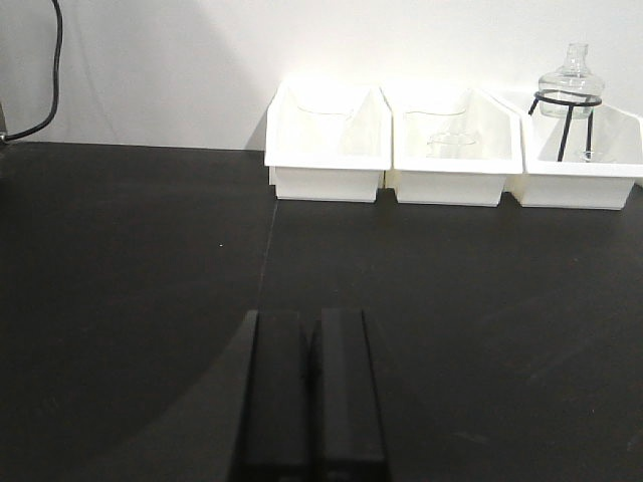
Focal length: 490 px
[INFO] camera range to the spot at <37, 147>: 32.1 inches.
[INFO] measured distance the spot at <37, 147> to the spot at <482, 441>: 31.0 inches.
[INFO] the spot at <316, 173> z distance from camera: 24.6 inches.
[INFO] distance camera to the spot at <390, 52>: 30.2 inches.
[INFO] the spot at <261, 346> ↔ the spot at <264, 210> distance: 20.4 inches.
